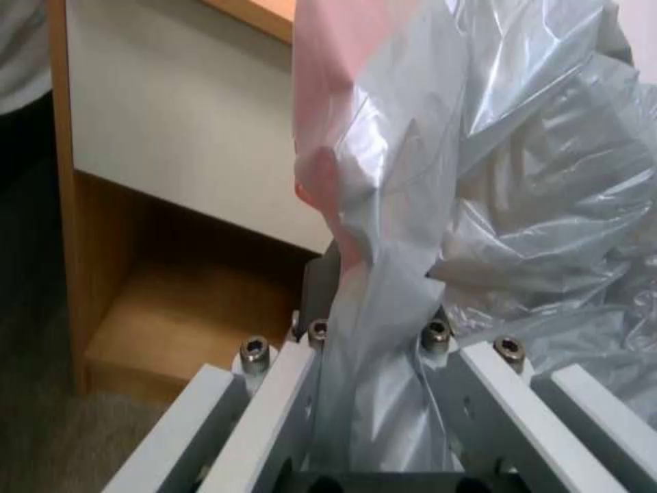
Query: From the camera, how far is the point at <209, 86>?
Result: 0.274 metres
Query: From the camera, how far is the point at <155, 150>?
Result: 0.294 metres
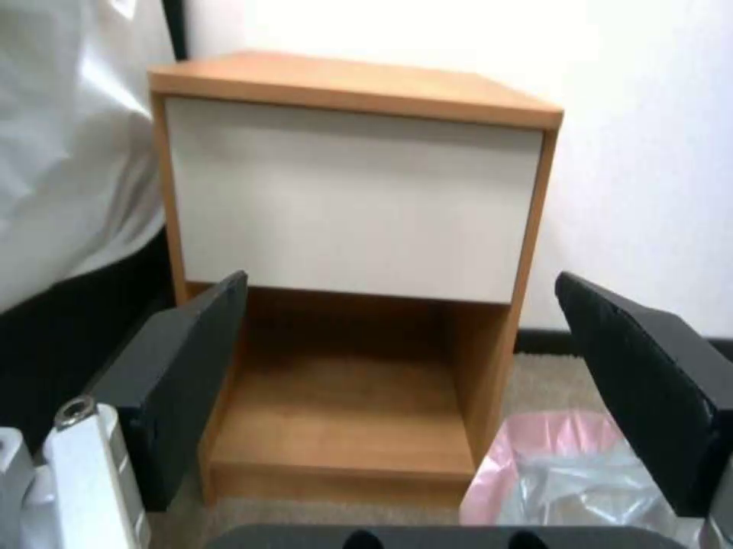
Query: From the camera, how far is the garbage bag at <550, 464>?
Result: 0.223 metres
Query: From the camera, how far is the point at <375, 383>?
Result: 0.614 metres
